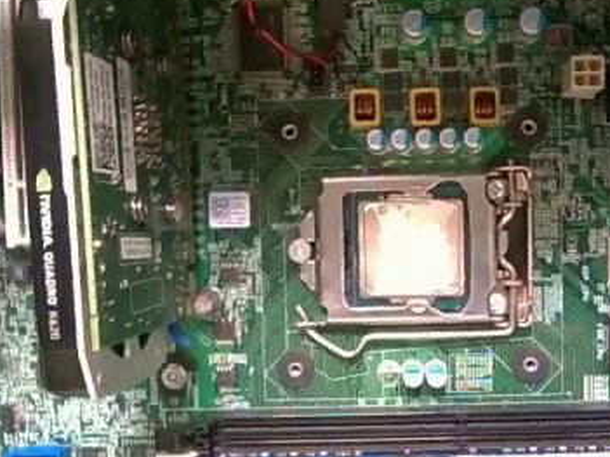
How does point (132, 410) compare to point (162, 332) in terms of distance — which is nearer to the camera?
point (162, 332)

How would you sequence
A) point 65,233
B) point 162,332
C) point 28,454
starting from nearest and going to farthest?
1. point 65,233
2. point 162,332
3. point 28,454

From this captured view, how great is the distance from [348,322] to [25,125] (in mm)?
105

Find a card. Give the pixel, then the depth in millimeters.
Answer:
(56, 197), 155 millimeters

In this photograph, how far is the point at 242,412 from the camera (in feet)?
0.72

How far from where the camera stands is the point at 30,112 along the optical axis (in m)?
0.16

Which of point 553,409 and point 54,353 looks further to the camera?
point 553,409

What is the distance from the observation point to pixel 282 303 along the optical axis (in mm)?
220

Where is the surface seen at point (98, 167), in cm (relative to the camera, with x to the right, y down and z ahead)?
(-4.5, -1.3, 15.9)

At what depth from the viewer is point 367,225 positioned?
0.698 ft

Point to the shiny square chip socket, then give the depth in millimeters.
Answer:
[411, 245], 211 millimeters

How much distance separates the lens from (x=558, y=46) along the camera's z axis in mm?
209

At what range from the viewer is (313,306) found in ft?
0.72

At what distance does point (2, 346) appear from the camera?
23.1cm

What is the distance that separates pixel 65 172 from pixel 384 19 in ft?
0.37

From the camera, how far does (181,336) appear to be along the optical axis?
22.4 cm

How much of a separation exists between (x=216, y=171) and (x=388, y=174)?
0.180ft

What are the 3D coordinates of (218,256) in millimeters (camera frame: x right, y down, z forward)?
(-27, 9, 224)

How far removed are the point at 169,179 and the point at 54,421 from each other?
0.09 meters
